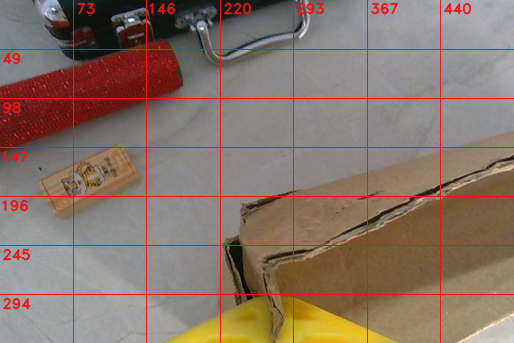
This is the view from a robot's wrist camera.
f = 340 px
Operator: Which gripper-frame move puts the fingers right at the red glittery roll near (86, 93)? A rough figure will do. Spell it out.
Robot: Left by thirteen centimetres, then up by three centimetres, then forward by seventeen centimetres.
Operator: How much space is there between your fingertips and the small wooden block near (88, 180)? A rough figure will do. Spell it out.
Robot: Twenty centimetres.
